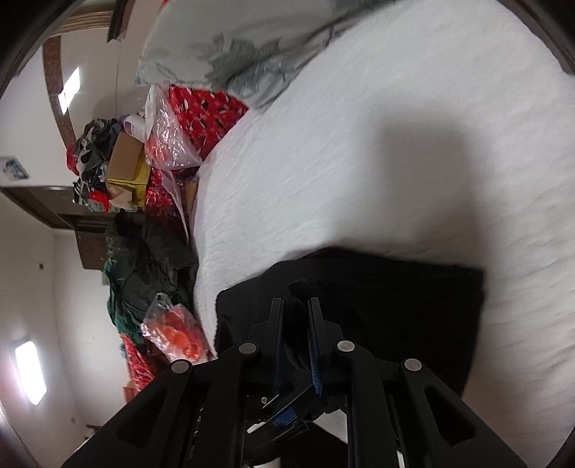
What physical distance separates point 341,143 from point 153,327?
64.3 centimetres

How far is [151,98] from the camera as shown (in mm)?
437

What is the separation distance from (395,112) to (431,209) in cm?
8.5

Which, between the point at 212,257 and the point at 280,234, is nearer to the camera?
the point at 280,234

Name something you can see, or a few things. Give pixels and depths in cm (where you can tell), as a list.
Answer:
- cardboard box (126,158): 68.2 cm
- mattress (395,144): 14.2 cm
- pants (377,299): 14.3 cm
- grey floral pillow (234,43)

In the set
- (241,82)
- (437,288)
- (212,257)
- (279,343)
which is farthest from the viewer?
(212,257)

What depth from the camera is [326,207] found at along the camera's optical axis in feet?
0.654

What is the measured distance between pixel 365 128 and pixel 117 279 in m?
0.868

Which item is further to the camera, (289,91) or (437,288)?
(289,91)

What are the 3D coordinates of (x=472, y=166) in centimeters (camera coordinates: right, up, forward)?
(11.2, 5.0, 9.7)

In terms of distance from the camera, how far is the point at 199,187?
648 millimetres

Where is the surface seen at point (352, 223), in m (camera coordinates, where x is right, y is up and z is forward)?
(0.048, 0.020, 0.175)

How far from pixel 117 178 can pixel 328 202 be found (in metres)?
0.929

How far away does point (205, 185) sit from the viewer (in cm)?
59.8

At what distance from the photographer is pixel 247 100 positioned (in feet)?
1.073

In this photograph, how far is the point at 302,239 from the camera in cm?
22.4

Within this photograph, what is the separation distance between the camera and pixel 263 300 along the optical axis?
0.813 ft

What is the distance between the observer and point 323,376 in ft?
0.231
